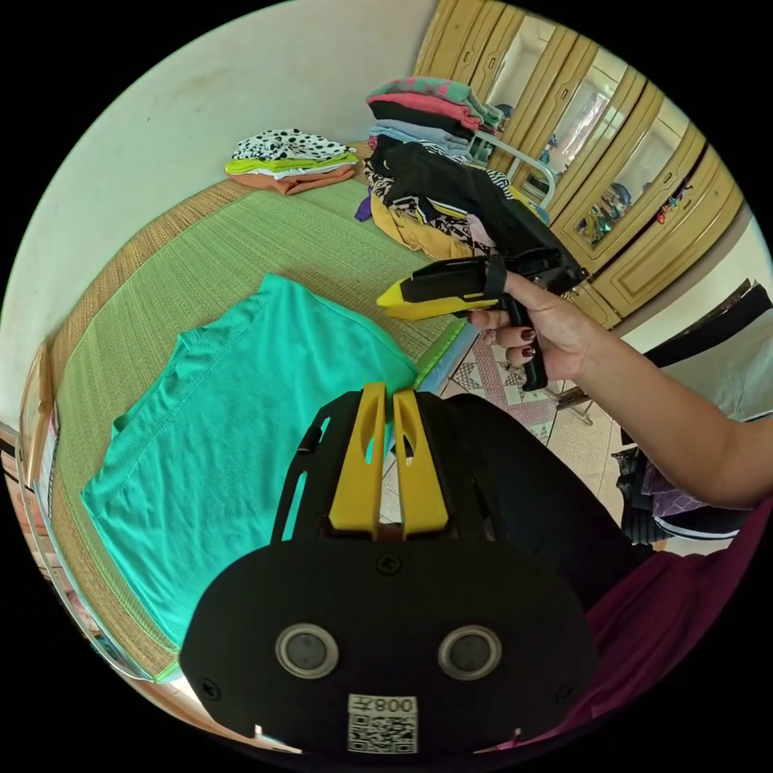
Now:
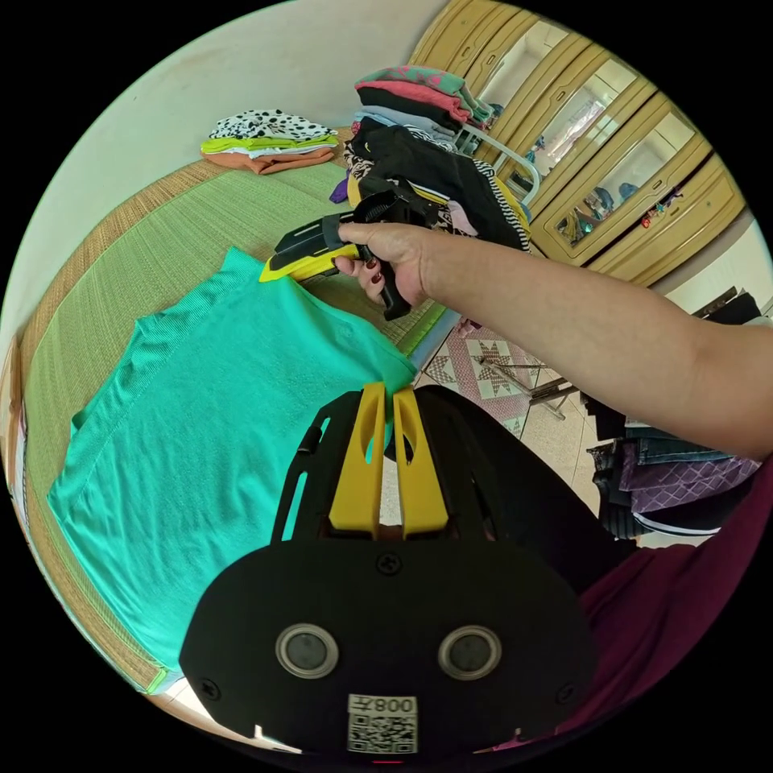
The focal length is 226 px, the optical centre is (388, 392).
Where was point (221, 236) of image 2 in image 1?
[256, 255]
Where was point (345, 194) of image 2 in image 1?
[369, 212]
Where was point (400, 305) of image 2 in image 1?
moved
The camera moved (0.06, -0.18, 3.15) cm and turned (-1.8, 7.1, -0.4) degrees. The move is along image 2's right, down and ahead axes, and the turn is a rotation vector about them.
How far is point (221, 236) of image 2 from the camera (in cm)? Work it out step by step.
Match in image 1: (256, 255)
Lens distortion: too large to triangulate
Depth ≈ 29.2 cm
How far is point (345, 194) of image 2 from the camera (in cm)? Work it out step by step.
Match in image 1: (369, 212)
Lens distortion: too large to triangulate
Depth ≈ 36.8 cm
